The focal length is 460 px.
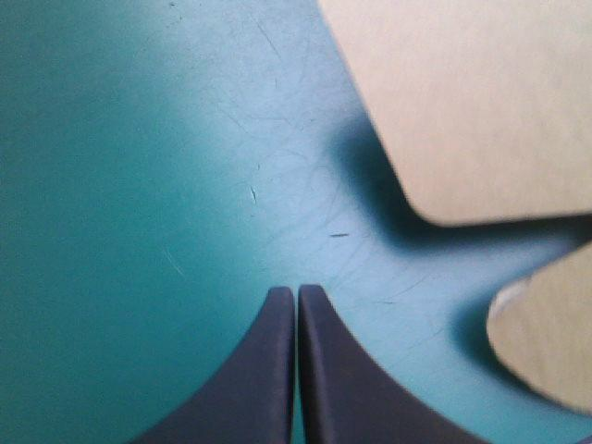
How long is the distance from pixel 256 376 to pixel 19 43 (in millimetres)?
281

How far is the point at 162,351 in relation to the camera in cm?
22.0

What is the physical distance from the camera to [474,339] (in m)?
0.21

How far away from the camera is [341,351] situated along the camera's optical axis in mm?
84

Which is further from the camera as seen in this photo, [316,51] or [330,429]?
[316,51]

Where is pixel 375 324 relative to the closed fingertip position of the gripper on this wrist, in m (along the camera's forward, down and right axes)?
(0.099, 0.028, 0.038)

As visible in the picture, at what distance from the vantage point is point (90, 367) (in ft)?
0.72

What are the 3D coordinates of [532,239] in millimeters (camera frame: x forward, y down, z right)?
(226, 20, 117)

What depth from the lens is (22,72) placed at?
269 mm

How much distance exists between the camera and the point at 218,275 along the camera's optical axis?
0.23 m

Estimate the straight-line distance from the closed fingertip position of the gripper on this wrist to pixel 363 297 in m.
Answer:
0.11

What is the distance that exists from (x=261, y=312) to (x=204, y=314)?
133 mm

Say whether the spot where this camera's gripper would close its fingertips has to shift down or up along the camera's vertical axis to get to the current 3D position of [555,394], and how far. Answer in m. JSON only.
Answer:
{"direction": "down", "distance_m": 0.054}

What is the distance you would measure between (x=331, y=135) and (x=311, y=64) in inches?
1.79

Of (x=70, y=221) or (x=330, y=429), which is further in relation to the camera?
(x=70, y=221)

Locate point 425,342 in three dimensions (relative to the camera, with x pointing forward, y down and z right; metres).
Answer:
(0.215, 0.067, 0.062)

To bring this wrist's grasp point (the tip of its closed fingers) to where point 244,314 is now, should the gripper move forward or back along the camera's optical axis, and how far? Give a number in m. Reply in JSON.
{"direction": "forward", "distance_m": 0.103}

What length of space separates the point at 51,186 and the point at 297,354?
0.20m

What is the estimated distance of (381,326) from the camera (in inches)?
8.60

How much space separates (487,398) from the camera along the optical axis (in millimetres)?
207

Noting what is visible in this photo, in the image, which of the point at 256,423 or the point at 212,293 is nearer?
the point at 256,423

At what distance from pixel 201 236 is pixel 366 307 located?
0.09 meters

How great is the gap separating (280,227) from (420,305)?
78mm

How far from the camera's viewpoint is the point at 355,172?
0.24 metres

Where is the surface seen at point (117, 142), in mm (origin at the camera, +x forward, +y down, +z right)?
(253, -31, -96)
